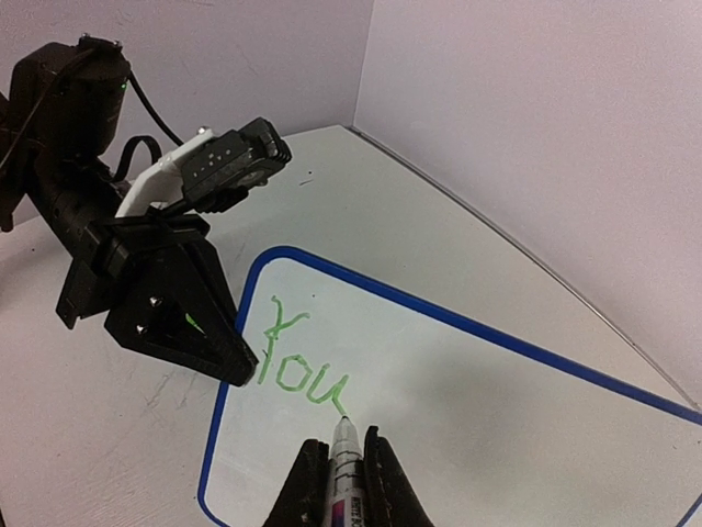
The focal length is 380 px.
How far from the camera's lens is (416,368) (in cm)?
16.8

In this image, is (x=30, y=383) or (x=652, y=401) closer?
(x=652, y=401)

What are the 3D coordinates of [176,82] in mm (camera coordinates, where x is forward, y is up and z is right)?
(488, 272, -252)

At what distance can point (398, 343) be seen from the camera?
0.169m

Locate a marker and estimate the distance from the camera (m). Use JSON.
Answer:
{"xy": [346, 467], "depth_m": 0.078}

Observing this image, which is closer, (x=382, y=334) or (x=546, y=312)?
(x=382, y=334)

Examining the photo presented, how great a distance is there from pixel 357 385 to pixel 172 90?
522 millimetres

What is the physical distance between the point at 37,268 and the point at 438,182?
0.649m

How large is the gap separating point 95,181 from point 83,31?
1.149 feet

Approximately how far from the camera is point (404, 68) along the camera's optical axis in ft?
2.022

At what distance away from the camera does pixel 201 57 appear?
0.487m

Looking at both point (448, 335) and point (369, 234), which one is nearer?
point (448, 335)

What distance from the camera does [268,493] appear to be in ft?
0.653

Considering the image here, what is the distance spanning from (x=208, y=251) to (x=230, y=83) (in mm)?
452

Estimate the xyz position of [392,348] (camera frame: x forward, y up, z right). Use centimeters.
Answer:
(17.0, -3.9, 2.3)

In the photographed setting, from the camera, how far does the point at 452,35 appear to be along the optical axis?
1.685ft

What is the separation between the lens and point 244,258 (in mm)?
443

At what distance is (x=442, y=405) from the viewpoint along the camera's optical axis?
0.165m
